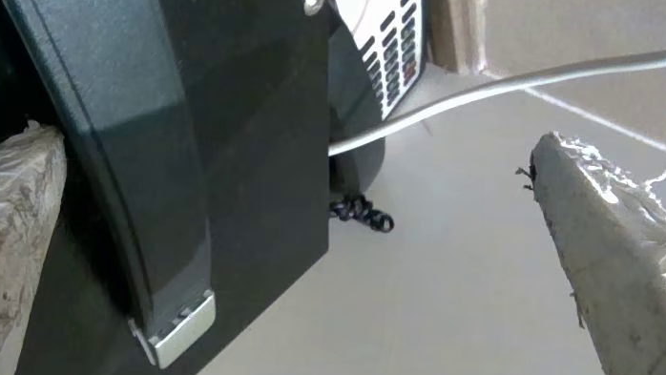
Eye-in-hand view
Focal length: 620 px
Prompt: From the camera, how far is the spot at pixel (412, 228) (millimeters)?
Response: Maybe 515 millimeters.

Prompt: how far apart the spot at pixel (636, 4) and the spot at pixel (412, 228)
Give it in millimeters.
Response: They're about 226 millimeters apart.

Prompt: Where along the depth axis is the spot at pixel (544, 266), counting from the camera (millimeters)?
Response: The spot at pixel (544, 266) sits about 481 millimeters away.

Prompt: How far from the camera would you say the spot at pixel (636, 4) is (millimeters)?
Response: Roughly 369 millimeters from the viewpoint.

Prompt: Please tell me the depth of the spot at pixel (559, 313) as seen from the camera. Give it in millimeters.
Response: It's about 465 millimeters away.

Prompt: how far away is the spot at pixel (491, 192) from the camera in this shot
Give it in millimeters.
Response: Estimated at 513 millimeters.

Prompt: From the camera, how far is the spot at pixel (485, 183) (millimeters)?
Response: 518 millimeters, roughly.

Prompt: If I'm looking through this camera, how far away is the spot at pixel (557, 93) (millimeters)?
Response: 498 millimeters.

